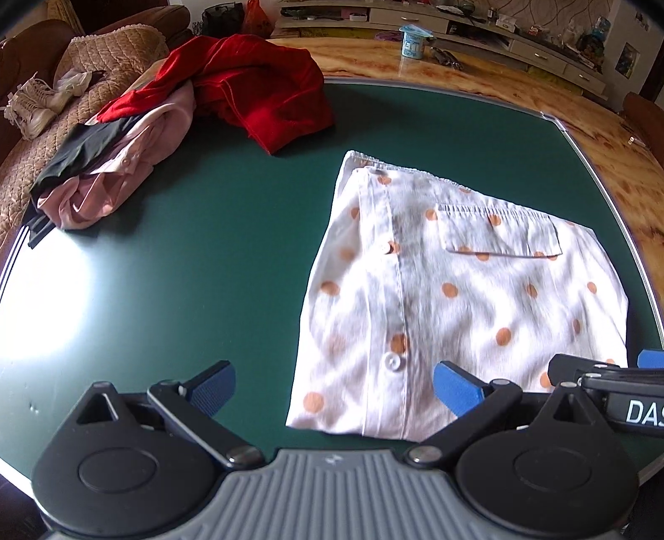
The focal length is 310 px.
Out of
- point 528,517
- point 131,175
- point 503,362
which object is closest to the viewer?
point 528,517

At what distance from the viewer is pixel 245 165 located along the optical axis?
1.033 ft

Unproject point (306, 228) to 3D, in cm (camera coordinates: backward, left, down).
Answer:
(-27.2, 2.2, -3.7)

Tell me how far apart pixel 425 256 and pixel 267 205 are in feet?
0.495

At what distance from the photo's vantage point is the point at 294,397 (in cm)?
18.1

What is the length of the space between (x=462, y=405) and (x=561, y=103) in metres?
0.798

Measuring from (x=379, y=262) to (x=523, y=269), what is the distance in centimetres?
13.1

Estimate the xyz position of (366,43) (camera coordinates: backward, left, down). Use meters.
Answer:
(-0.576, -0.075, -0.520)

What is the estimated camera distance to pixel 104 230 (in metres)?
0.274

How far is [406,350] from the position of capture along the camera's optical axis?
18.8 cm

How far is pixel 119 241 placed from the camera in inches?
10.46

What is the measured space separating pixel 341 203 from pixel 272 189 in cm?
7.8

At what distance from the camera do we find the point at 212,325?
22.5 centimetres

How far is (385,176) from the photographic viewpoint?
0.280m

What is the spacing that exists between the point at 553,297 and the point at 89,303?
421 mm

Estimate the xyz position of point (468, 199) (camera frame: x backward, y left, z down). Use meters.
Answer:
(-0.272, -0.128, -0.069)

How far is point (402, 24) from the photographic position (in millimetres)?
1368

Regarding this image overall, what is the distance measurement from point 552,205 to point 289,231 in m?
0.310

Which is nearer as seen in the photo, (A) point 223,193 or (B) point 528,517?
(B) point 528,517

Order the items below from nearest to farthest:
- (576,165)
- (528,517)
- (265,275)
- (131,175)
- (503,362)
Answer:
(528,517) < (503,362) < (265,275) < (131,175) < (576,165)

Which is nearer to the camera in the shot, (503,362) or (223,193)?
(503,362)

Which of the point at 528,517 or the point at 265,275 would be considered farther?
the point at 265,275

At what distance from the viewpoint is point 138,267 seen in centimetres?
25.0
